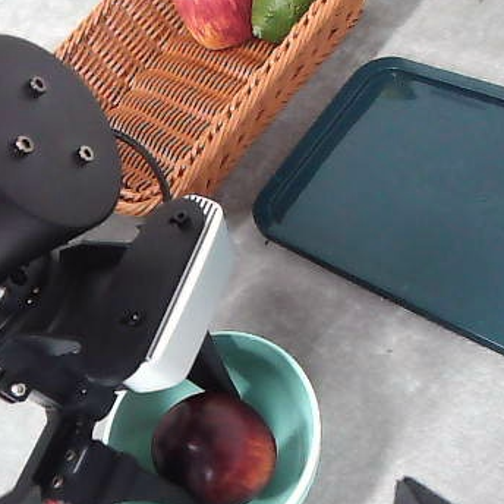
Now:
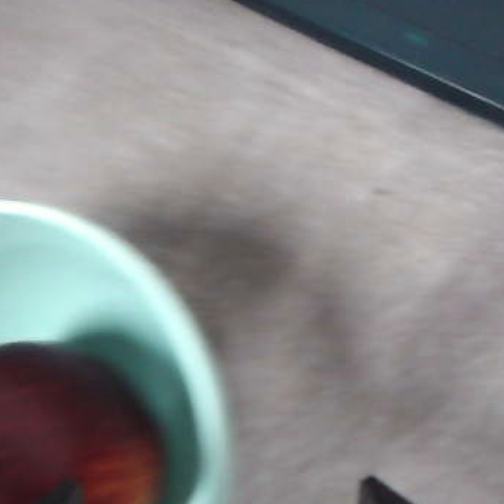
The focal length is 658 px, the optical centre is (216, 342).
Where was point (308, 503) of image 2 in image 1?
[352, 490]
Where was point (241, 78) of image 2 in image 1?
[326, 299]
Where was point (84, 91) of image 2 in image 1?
[250, 300]
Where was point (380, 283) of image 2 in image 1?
[389, 389]
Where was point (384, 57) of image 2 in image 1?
[392, 294]
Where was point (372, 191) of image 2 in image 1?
[386, 350]
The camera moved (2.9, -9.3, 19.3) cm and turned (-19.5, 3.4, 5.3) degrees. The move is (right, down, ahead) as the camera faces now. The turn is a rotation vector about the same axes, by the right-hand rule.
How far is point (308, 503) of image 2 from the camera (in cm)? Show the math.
Match in image 1: (352, 490)
Lens distortion: small
Corrected for the turn = (352, 490) rotated by (19.5, -3.4, -5.3) degrees = (312, 252)
Parallax in y = 252 - 503 = -251 px
Pixels from centre = 252 - 342 = -90 px
Depth = (focal length × move down - pixels from centre × move ahead) / parallax = (658 × (-9.3) - (-90) × 19.3) / (-251) = (-6119.4 - (-1737)) / (-251) = -4382.4 / (-251) = 17.5 cm
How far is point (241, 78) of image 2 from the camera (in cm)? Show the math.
Match in image 1: (326, 299)
Lens distortion: small
Corrected for the turn = (326, 299) rotated by (19.5, -3.4, -5.3) degrees = (278, 52)
Parallax in x = 278 - 241 = 37 px
Pixels from centre = 278 - 216 = 62 px
Depth = (focal length × move right - pixels from centre × move ahead) / parallax = (658 × 2.9 - 62 × 19.3) / 37 = (1908.2 - 1196.6) / 37 = 711.6 / 37 = 19.2 cm
